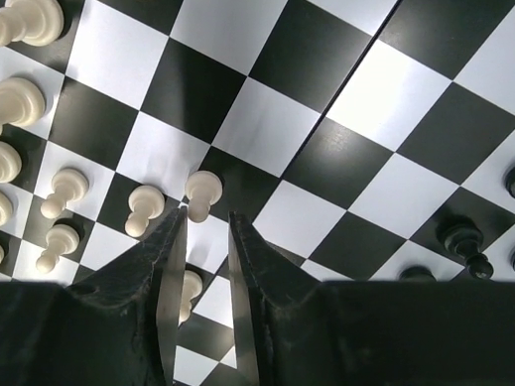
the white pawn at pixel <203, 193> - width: 14 millimetres
